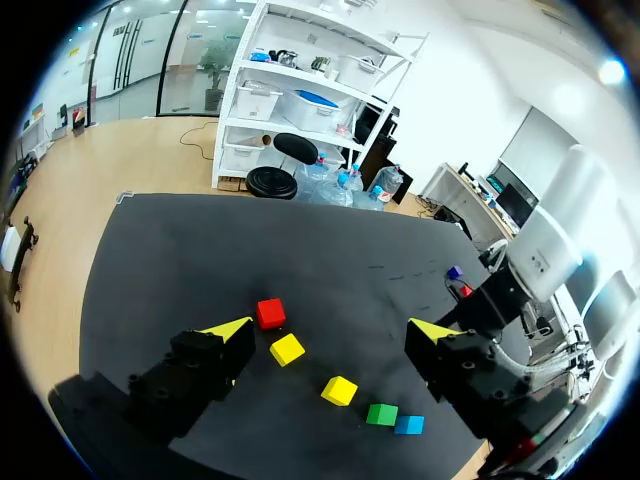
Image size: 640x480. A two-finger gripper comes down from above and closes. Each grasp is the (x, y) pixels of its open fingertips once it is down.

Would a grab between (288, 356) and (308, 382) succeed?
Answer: No

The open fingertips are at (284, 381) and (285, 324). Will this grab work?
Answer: No

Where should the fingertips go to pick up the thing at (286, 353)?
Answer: [[268, 363], [300, 341]]

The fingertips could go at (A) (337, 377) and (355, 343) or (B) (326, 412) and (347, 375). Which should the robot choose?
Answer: B

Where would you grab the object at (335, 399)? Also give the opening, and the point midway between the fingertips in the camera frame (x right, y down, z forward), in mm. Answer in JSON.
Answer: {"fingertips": [[314, 381], [355, 399]], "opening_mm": 64, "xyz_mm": [8, 192, 226]}

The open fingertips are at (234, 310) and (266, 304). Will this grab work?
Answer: No

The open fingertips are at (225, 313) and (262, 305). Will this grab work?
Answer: No

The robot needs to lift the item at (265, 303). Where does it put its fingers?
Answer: [[250, 321], [286, 313]]

